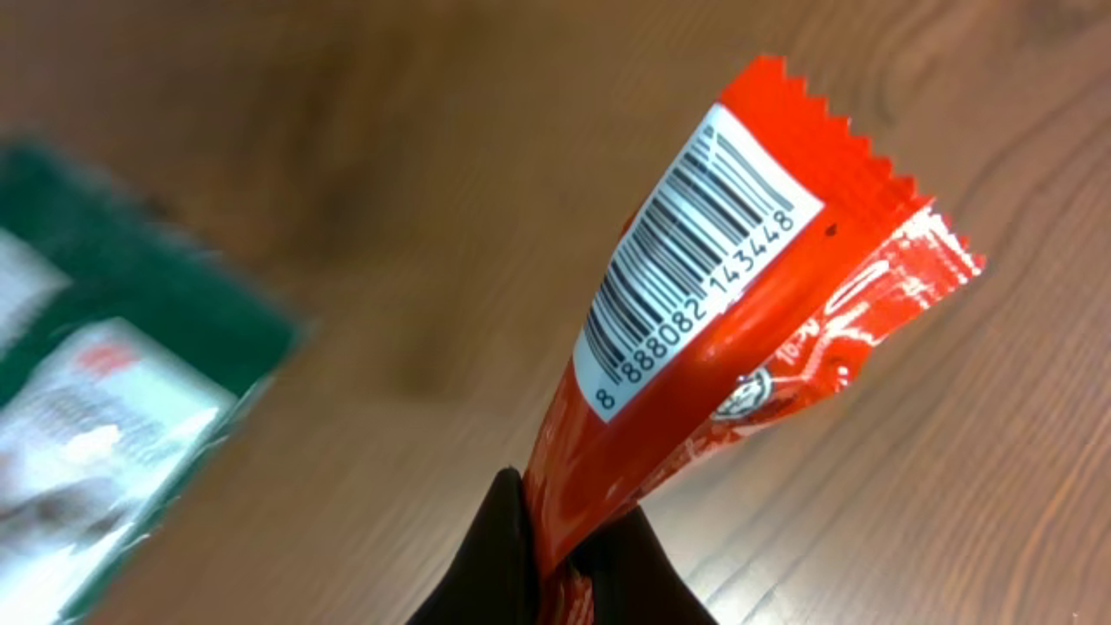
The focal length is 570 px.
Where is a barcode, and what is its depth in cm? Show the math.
Position in the image: (726, 209)
Endpoints: (574, 366), (770, 155)
Size in pixels = √((770 − 574)² + (366 − 155)²) = 288 px
Real size ≈ 3.6 cm
Depth = focal length × real size / size in pixels = 570 × 3.6 / 288 = 7.1 cm
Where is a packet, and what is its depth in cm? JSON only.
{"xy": [144, 346], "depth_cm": 21.1}
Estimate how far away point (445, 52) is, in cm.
24.6
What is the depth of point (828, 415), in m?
0.251
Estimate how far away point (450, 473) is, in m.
0.231
